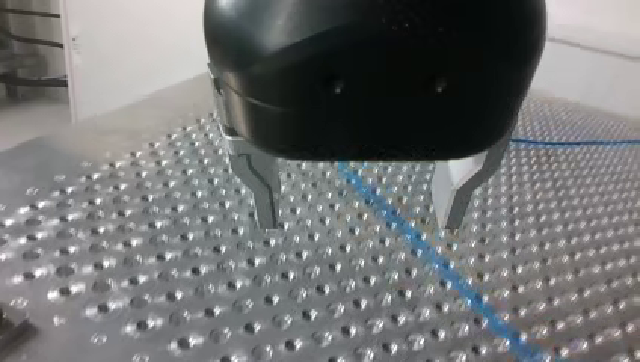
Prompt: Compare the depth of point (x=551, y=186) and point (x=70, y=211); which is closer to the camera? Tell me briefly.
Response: Point (x=70, y=211) is nearer the lens.

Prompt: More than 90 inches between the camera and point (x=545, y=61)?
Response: No.

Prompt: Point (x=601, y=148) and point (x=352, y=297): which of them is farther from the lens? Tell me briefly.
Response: That's point (x=601, y=148).

